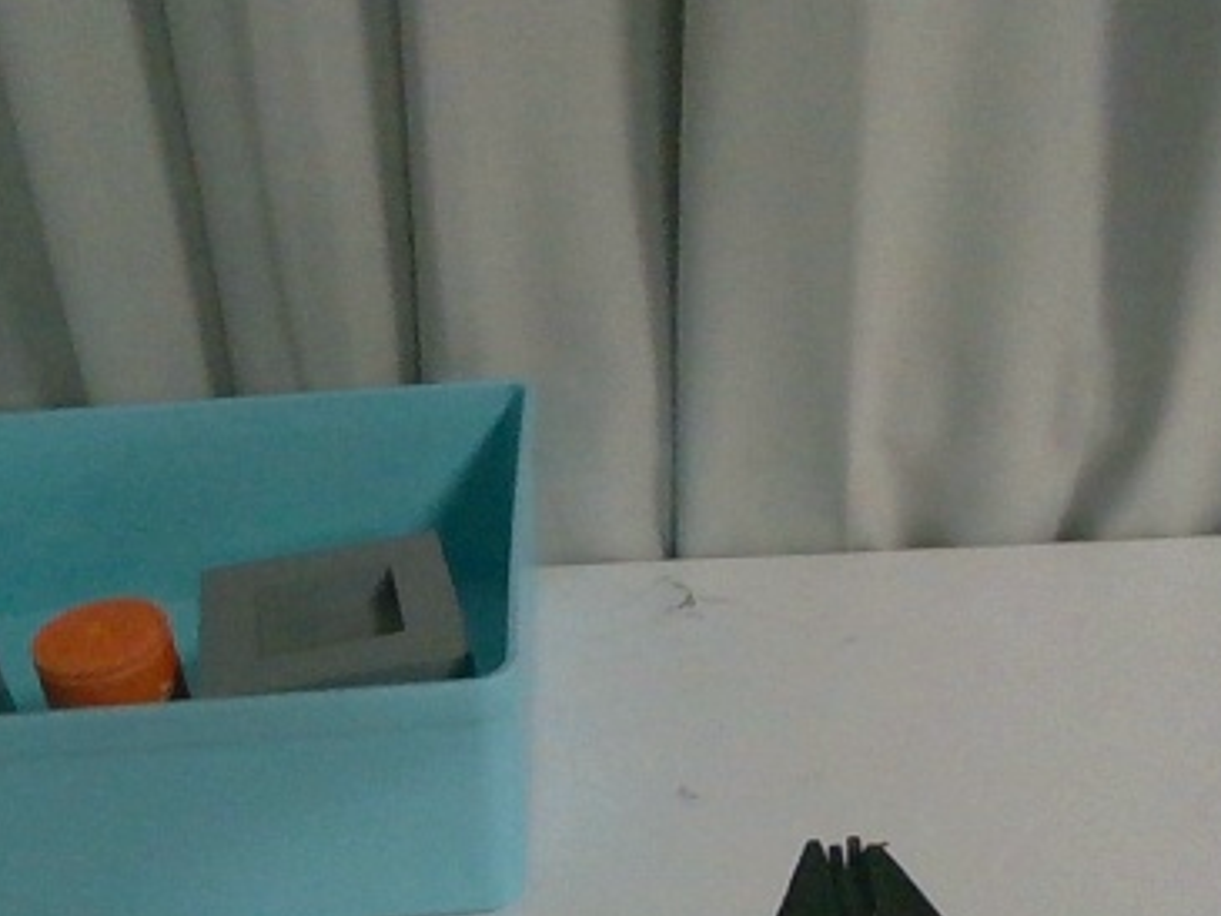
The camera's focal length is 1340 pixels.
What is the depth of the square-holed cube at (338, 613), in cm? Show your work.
True size: about 8.9 cm
Opposite edges: (203, 624), (456, 604)
Size in the image = sqrt((456 - 203)^2 + (624 - 604)^2) = 254 px
Depth = focal length * true size / size in the image = 1340 * 8.9 / 254 = 47.0 cm
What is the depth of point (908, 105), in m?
0.536
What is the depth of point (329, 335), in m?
0.582
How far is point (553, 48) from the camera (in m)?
0.521
